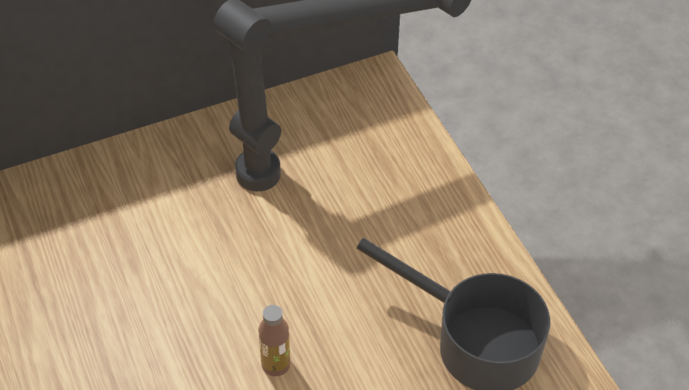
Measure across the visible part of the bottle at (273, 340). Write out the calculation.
Actual size: about 4.5 cm
Edges: (259, 341), (289, 339)
Size in pixels = sqrt((289 - 259)^2 + (341 - 339)^2) = 30 px
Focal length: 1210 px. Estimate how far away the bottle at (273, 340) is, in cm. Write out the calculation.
Depth = focal length * actual size / size in pixels = 1210 * 4.5 / 30 = 181.5 cm
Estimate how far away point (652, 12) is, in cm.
356.3
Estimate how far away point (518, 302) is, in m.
1.993
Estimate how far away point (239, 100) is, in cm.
203.4
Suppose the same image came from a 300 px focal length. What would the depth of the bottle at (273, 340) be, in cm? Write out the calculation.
Depth = focal length * actual size / size in pixels = 300 * 4.5 / 30 = 45.0 cm
